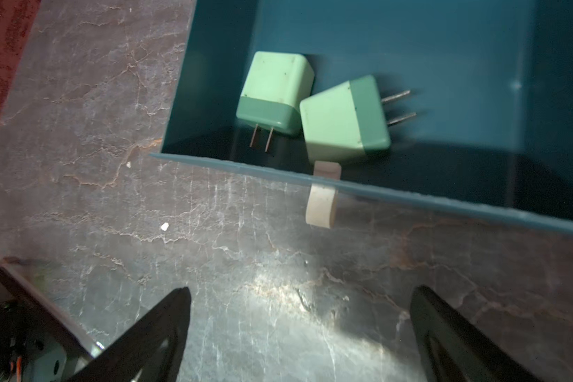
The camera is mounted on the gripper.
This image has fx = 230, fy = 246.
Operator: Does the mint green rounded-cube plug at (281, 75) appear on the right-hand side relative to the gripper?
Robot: nope
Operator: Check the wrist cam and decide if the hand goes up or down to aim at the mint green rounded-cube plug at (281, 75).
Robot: up
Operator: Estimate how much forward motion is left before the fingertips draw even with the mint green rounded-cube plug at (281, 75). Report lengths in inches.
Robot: 3.9
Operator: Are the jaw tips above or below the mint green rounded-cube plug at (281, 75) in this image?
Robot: below
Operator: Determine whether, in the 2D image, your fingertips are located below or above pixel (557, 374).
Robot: above
